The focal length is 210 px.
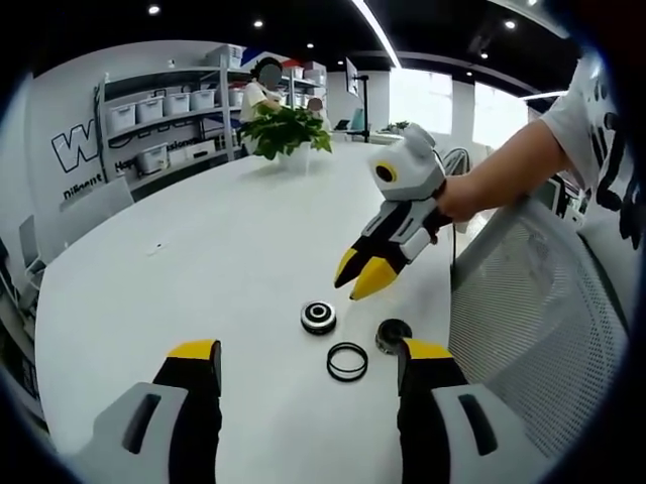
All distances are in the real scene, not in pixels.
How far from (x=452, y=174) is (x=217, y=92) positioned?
8.669ft

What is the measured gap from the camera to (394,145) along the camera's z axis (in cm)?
20.3

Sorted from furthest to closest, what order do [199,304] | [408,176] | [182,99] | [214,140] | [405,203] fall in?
[214,140]
[182,99]
[199,304]
[405,203]
[408,176]

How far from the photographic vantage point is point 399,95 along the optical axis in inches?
157.05

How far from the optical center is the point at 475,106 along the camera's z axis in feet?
10.67

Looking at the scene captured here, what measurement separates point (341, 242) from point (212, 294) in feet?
0.81

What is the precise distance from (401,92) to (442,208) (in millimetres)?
5538

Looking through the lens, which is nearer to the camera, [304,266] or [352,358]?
[352,358]

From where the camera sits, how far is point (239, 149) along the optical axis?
233.5 cm

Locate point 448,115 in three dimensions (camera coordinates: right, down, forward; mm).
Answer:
(3064, -3102, 3712)

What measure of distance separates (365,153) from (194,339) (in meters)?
1.32

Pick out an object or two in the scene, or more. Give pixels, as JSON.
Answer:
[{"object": "rings", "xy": [347, 362]}]

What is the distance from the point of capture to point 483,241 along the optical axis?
286 mm

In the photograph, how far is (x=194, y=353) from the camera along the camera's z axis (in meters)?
0.08

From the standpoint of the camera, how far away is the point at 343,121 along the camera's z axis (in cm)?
194.4

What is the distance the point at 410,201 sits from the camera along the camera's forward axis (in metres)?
0.23

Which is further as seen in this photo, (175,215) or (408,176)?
(175,215)

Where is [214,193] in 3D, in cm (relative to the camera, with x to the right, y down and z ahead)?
(-38.2, -19.1, 69.5)
